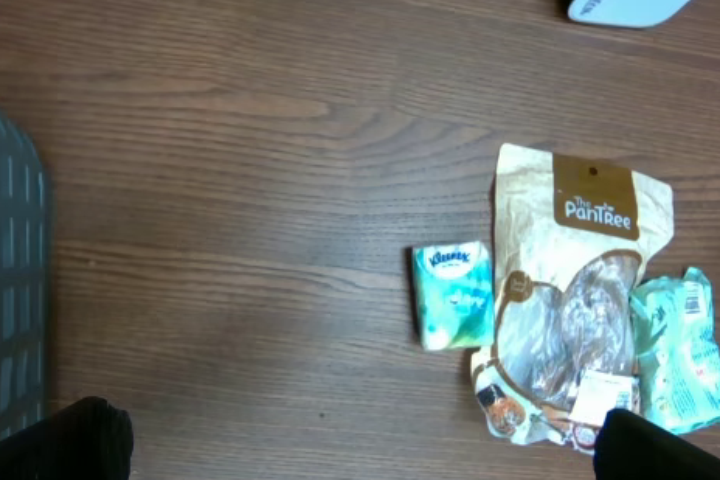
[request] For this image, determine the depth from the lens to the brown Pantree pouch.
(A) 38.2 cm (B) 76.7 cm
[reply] (A) 38.2 cm
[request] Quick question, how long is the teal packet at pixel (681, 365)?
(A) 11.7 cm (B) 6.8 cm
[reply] (A) 11.7 cm
